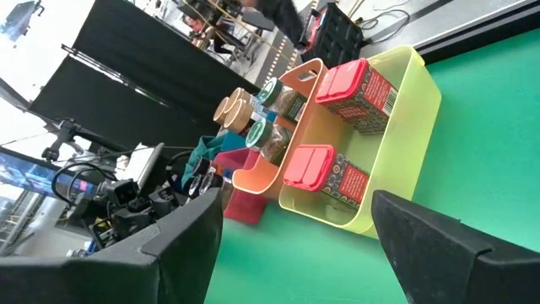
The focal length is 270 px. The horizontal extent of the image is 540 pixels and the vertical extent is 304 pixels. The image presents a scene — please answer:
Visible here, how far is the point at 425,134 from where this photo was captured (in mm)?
267

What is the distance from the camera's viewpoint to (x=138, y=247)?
6.1cm

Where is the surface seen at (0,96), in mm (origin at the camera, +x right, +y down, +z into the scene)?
(-2069, -433, 2077)

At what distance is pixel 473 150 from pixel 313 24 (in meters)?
2.060

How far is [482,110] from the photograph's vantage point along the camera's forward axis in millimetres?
244

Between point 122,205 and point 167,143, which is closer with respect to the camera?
point 122,205

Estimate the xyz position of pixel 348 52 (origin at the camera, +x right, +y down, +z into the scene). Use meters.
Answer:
(0.575, -0.768, 2.094)

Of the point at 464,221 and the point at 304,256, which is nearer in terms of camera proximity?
the point at 464,221

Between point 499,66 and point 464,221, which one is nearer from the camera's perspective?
point 464,221

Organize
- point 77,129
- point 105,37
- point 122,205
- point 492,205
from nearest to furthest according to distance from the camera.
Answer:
point 492,205 → point 122,205 → point 77,129 → point 105,37

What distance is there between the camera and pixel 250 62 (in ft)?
15.930

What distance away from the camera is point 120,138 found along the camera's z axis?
203.9 cm

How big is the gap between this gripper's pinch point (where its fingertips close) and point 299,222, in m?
0.284

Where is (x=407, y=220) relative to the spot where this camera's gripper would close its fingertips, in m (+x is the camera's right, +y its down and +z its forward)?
(0.031, 0.002, -0.025)

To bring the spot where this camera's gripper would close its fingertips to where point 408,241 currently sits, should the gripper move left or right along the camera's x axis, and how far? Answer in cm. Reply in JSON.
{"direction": "right", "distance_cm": 3.1}

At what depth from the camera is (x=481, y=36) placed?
0.877 feet

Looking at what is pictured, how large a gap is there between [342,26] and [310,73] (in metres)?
1.904

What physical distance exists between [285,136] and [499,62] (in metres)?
0.229

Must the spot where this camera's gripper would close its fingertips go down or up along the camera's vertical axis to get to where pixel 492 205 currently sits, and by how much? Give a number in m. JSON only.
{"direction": "down", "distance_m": 0.020}

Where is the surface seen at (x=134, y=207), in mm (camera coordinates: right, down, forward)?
(-291, 112, 576)

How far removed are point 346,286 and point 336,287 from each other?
13 mm

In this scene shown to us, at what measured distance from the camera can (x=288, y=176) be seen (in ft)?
0.960

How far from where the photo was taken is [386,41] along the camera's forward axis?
191.4 centimetres

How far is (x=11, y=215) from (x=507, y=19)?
5092 mm

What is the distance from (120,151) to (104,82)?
86.8 centimetres

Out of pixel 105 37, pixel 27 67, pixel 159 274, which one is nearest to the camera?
pixel 159 274

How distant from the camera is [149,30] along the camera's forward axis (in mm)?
2053
